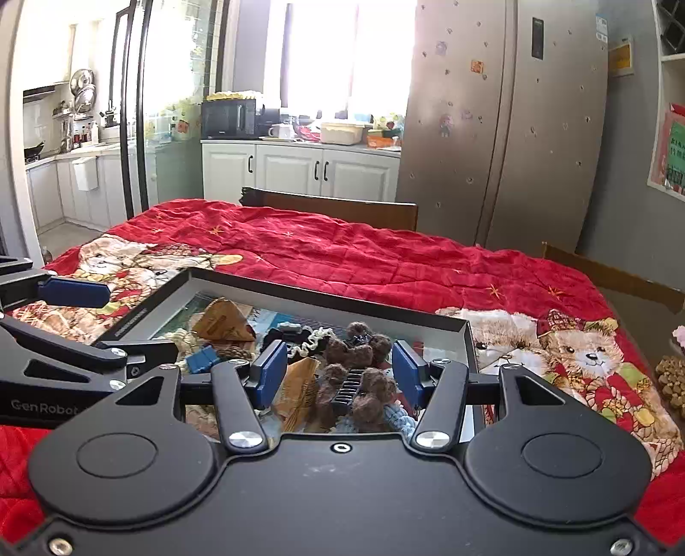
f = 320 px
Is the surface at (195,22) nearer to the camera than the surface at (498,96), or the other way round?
surface at (498,96)
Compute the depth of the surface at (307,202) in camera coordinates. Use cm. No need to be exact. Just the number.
81
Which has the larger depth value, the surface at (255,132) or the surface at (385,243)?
surface at (255,132)
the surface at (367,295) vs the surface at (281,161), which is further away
surface at (281,161)
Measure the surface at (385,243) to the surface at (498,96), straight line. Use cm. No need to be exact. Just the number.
103
